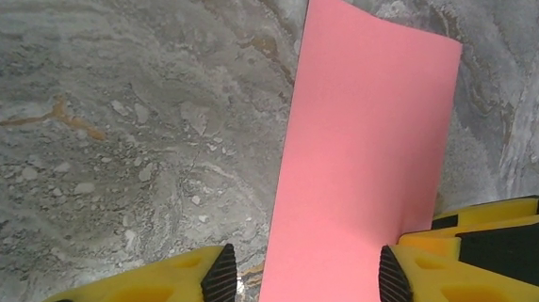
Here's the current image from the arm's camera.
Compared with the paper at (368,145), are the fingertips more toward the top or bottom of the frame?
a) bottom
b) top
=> a)
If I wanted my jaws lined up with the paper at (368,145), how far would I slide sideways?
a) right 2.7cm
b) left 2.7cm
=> a)
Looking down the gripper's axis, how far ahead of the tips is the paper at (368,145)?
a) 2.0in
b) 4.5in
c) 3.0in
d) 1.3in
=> c)
